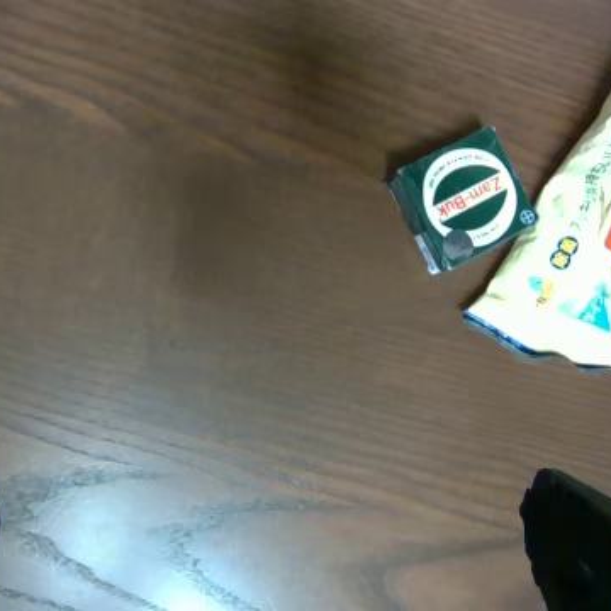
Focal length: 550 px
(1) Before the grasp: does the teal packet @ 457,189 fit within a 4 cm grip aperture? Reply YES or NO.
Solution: NO
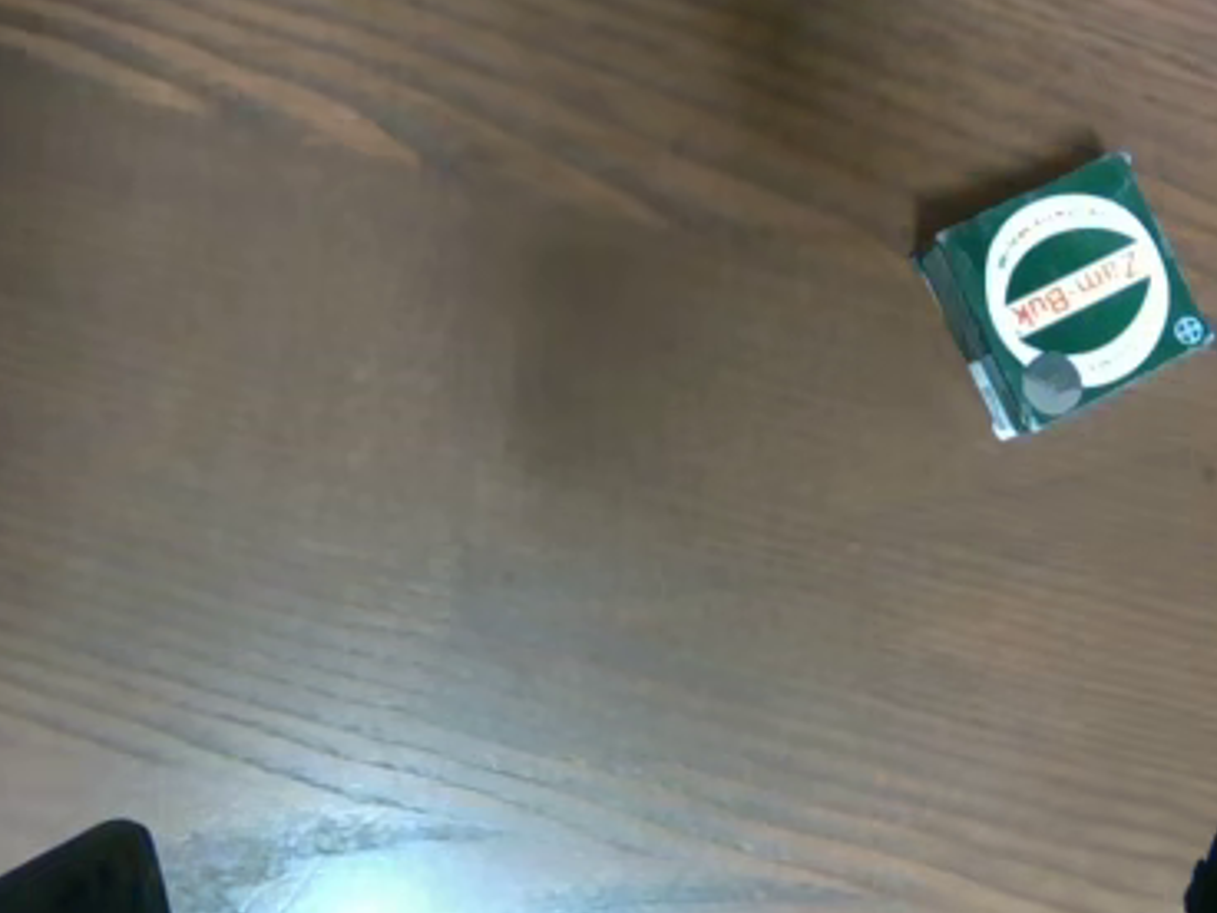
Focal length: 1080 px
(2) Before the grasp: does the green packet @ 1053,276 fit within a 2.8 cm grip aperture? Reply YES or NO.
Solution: NO
